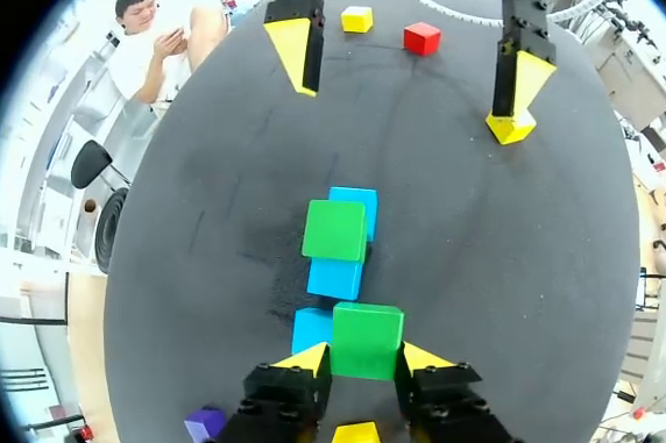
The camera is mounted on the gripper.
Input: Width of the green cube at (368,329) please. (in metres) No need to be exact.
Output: Just about 0.03 m.
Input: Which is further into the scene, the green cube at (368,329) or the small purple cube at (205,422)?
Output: the small purple cube
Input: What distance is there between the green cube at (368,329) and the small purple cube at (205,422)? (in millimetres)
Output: approx 188 mm
